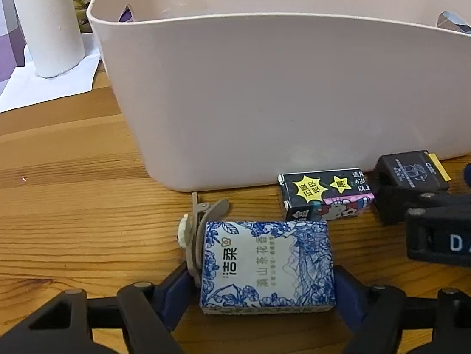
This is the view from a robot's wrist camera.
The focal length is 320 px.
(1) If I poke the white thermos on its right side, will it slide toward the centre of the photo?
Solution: no
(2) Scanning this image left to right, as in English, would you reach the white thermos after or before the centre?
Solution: before
